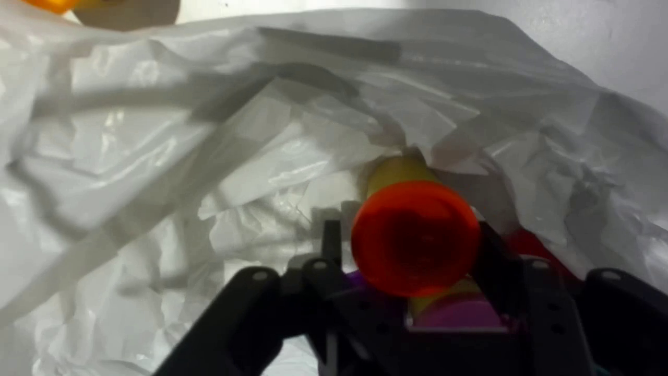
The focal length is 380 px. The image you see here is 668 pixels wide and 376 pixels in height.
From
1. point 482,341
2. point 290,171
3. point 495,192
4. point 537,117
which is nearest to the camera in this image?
point 482,341

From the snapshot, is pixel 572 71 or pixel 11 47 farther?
pixel 572 71

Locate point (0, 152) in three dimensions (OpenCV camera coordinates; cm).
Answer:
(-9.8, -1.1, 11.2)

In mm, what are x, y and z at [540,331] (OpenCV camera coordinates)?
(46, 32, 86)

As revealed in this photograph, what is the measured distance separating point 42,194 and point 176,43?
58mm

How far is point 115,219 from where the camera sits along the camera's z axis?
154 mm

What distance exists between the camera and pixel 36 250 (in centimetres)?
11.2

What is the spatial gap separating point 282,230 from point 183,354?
0.397 ft

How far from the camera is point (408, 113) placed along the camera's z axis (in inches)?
5.13

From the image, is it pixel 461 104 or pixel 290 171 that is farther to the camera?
pixel 290 171

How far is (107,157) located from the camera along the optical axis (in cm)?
10.8

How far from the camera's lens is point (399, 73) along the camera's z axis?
0.123m

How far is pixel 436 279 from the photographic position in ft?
0.499

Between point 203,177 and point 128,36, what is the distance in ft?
0.268

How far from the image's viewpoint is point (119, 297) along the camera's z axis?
7.03 inches

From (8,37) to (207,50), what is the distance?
51mm

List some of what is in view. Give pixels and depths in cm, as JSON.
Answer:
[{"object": "red-lidded tub", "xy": [412, 227], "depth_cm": 14.9}]

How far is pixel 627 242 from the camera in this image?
141mm
